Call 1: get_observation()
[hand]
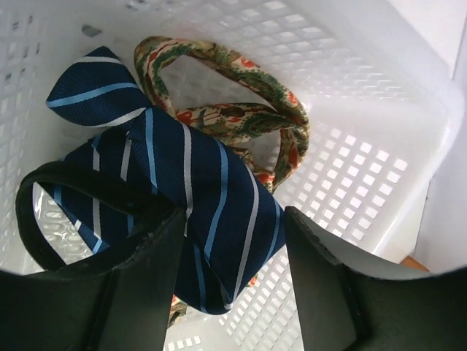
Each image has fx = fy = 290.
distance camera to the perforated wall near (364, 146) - 9in.
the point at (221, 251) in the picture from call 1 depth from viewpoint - 5in.
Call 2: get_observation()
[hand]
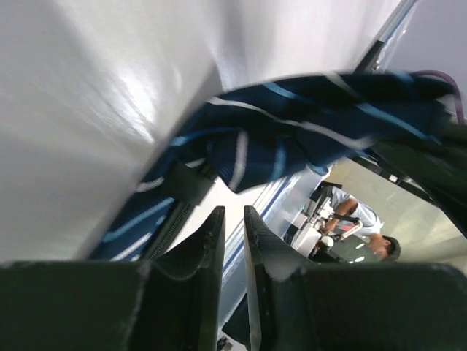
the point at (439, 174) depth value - 5in.
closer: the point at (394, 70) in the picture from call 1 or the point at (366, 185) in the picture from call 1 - The point at (394, 70) in the picture from call 1.
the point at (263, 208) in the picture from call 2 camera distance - 14in.
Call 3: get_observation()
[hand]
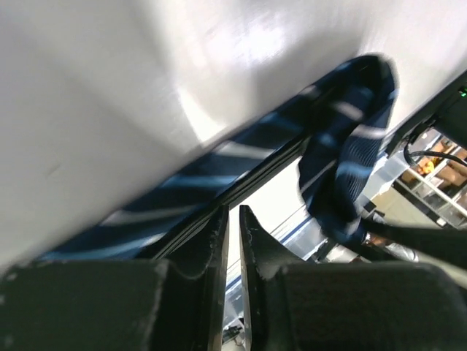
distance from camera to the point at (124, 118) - 3in.
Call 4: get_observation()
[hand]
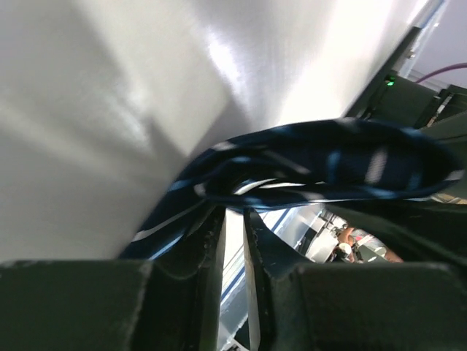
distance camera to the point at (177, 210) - 5in.
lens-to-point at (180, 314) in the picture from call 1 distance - 11in.
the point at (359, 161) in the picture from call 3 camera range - 5in.
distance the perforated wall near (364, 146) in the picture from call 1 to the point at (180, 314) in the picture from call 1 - 9in.
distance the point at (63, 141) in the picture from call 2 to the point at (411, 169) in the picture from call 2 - 5in.
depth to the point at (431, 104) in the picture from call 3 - 14in.
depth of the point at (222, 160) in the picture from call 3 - 5in.
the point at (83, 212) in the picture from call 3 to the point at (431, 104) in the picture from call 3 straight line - 16in.
